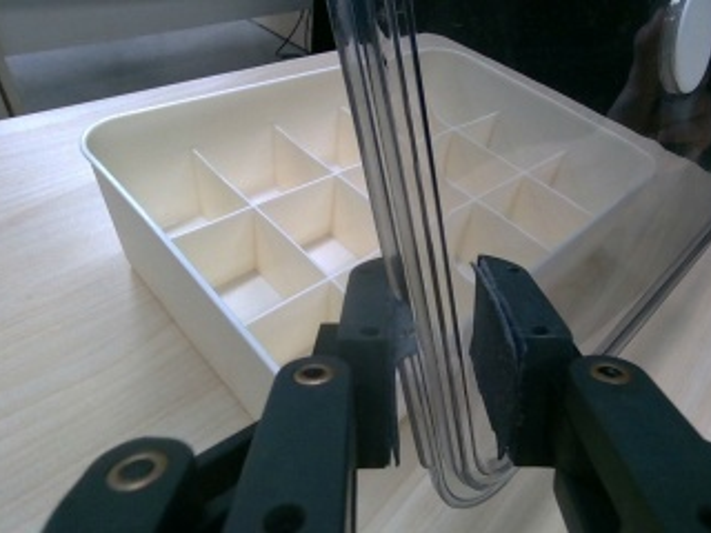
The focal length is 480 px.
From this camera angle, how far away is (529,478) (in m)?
0.23

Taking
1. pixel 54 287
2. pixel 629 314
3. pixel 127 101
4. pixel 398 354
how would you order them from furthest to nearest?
pixel 127 101 → pixel 54 287 → pixel 629 314 → pixel 398 354

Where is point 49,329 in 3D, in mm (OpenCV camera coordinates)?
(-152, 32, 250)

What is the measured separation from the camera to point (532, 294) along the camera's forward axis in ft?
0.29

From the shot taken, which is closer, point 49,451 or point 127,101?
point 49,451

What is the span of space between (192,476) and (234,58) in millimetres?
2136

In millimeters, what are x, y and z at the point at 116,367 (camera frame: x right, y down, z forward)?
(-115, 49, 240)

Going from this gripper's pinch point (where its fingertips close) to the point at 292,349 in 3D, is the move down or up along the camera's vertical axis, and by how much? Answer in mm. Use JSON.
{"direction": "down", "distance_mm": 33}

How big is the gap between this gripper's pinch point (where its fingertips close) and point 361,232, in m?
0.18

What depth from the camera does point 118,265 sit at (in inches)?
11.16

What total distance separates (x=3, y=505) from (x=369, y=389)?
0.633 feet

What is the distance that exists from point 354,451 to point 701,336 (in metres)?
0.33

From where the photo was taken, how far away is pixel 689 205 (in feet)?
0.76

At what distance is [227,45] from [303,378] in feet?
7.33

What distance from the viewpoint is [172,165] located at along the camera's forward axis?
0.933 ft

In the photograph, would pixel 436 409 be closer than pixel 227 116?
Yes

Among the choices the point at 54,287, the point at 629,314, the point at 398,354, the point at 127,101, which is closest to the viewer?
the point at 398,354

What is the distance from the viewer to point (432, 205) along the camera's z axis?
8.4 centimetres

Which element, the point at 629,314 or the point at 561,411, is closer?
the point at 561,411

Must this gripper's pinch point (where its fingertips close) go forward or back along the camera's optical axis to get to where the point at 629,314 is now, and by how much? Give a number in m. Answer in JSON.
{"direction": "forward", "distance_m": 0.081}

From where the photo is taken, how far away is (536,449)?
0.266 ft

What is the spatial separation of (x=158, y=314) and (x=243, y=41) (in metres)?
2.11

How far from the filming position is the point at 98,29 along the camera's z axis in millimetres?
1363

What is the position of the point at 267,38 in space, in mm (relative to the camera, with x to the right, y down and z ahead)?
(-382, -1001, 2144)

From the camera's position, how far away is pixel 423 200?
8.3cm

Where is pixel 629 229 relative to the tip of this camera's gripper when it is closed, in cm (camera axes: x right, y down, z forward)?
(10.4, -2.4, 9.3)
